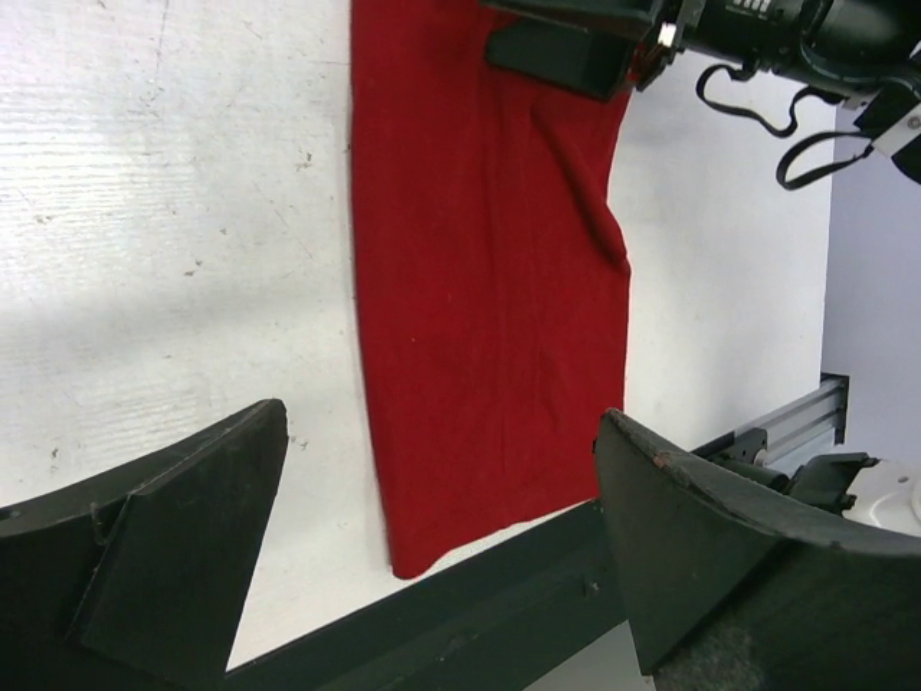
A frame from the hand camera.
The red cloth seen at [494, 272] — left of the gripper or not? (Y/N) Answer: N
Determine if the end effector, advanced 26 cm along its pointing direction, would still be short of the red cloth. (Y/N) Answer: N
